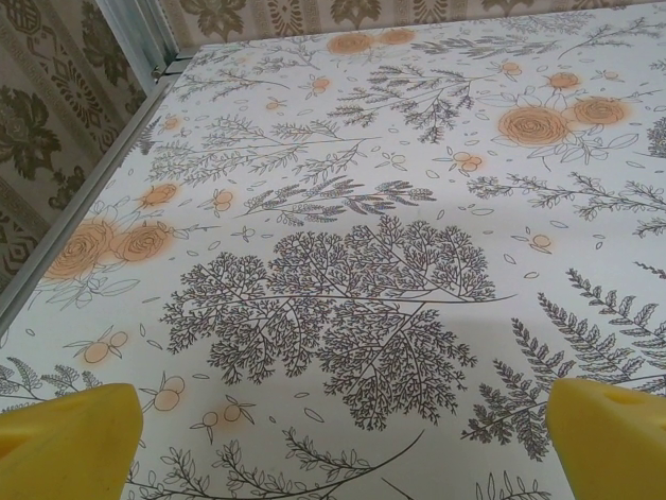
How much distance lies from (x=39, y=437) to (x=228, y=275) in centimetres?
14.4

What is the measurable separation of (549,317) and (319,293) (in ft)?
0.329

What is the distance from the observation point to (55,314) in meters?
0.212

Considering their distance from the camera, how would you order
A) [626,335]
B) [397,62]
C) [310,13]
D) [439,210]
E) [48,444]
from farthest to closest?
[310,13] > [397,62] > [439,210] > [626,335] > [48,444]

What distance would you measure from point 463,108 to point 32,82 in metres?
0.327

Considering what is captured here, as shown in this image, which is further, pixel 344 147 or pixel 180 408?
pixel 344 147

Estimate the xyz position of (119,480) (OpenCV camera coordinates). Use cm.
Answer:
(-4.5, 4.9, 8.7)

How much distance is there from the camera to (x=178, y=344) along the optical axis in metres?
0.189

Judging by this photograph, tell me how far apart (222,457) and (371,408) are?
0.059 meters

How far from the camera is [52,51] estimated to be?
337 mm

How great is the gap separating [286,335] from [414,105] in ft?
0.608

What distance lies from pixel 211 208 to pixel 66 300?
0.090 meters

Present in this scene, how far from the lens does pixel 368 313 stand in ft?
0.606

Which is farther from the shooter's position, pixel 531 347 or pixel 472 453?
pixel 531 347

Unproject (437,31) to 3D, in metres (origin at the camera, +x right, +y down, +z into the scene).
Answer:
(0.089, -0.185, 0.347)

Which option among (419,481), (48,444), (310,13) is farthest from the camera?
(310,13)

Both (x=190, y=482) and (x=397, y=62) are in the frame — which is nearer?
(x=190, y=482)

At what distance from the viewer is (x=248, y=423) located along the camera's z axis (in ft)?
0.531

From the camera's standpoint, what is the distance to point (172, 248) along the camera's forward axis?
22.9 centimetres

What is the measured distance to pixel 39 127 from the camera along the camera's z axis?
327 mm

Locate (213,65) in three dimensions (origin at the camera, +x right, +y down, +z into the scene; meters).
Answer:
(-0.107, -0.165, 0.368)

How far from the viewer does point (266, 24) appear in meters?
0.421

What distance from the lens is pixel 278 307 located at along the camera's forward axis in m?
0.194
